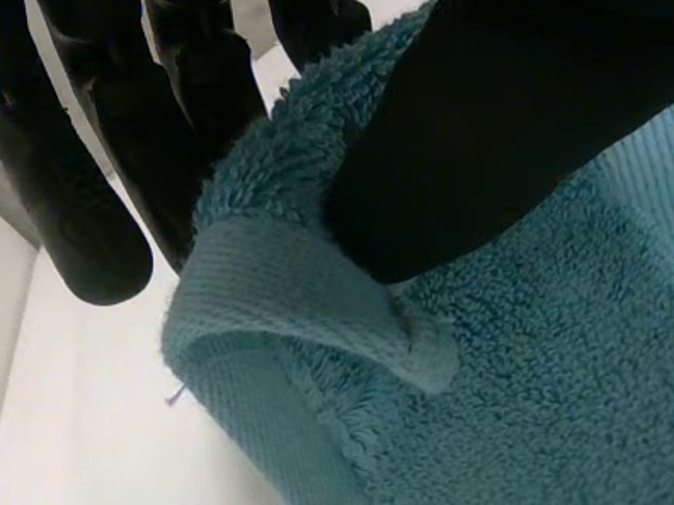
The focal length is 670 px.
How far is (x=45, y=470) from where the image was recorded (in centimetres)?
30.2

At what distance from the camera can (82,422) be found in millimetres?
311

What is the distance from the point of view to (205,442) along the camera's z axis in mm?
248

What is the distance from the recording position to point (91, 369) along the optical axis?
0.35 m

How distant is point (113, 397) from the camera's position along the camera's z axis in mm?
312

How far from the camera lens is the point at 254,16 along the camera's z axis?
0.58 m

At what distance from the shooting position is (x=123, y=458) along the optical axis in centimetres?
27.1

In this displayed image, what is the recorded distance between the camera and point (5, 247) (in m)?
0.54

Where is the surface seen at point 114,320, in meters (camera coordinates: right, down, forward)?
(-0.127, 0.039, 0.372)

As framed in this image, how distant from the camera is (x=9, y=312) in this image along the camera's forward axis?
1.530 ft
